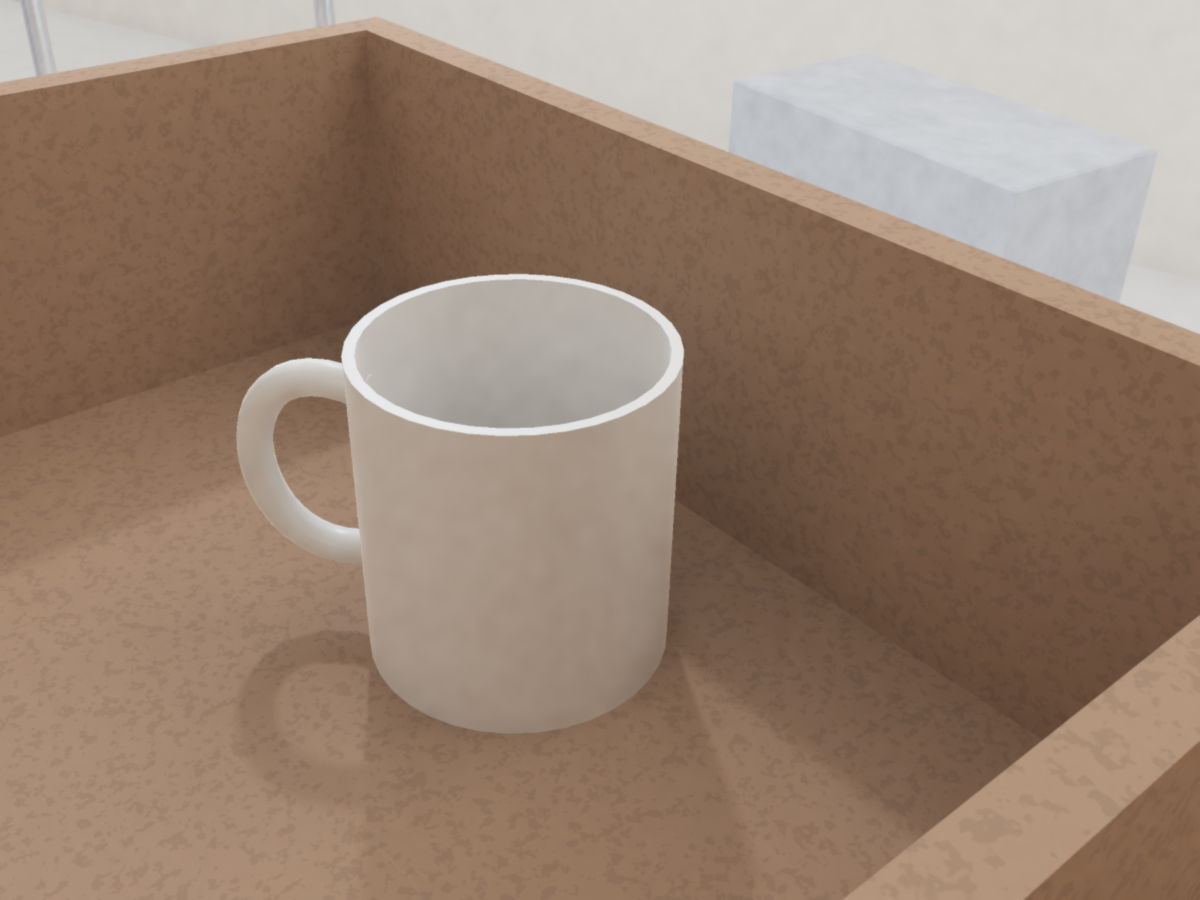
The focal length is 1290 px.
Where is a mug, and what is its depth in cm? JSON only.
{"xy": [497, 520], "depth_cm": 30.2}
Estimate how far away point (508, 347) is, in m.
0.37
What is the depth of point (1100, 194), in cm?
177.3
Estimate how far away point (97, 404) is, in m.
0.48
